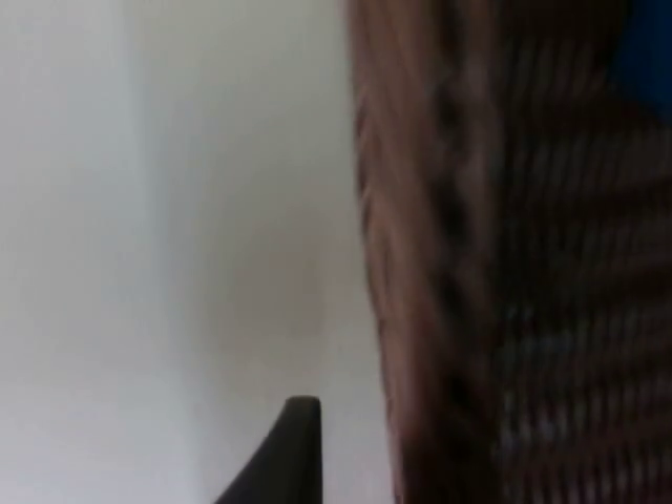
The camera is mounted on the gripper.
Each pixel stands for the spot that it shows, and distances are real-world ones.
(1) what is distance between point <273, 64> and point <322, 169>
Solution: That's roughly 2.7 cm.
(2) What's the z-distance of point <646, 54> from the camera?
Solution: The camera is 15.4 cm from point <646, 54>.
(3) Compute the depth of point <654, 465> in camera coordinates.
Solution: It's about 19.5 cm away.
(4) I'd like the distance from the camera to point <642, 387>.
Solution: About 19.4 cm from the camera.
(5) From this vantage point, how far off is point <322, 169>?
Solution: It's 15.7 cm away.
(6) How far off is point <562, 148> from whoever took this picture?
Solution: Looks like 17.4 cm.
